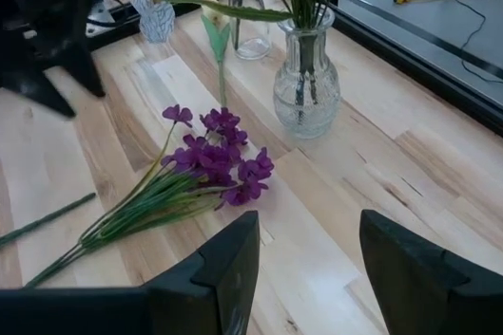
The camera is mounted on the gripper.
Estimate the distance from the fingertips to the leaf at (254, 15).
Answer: Looks like 19.6 cm.
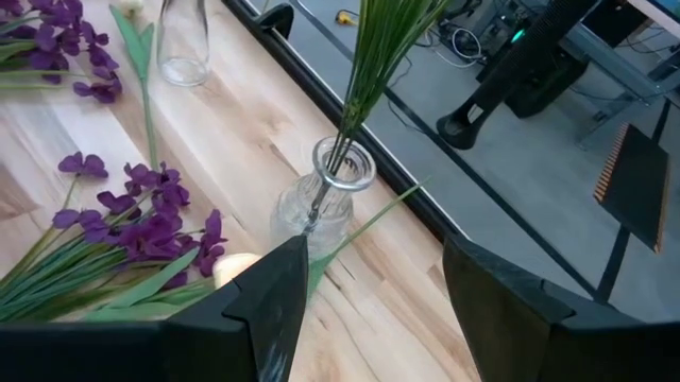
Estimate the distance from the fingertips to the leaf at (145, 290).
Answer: Looks like 24.1 cm.
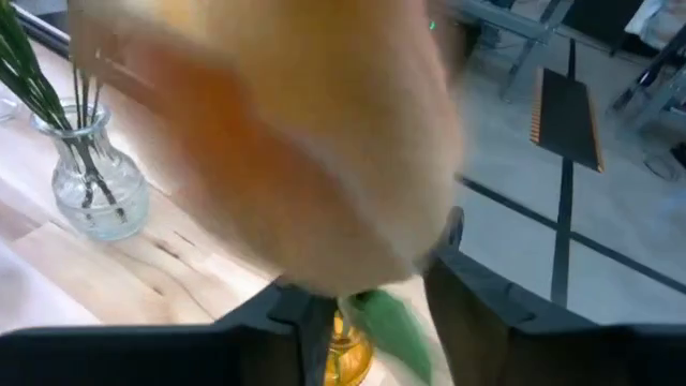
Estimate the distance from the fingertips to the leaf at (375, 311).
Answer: Looks like 2.2 cm.
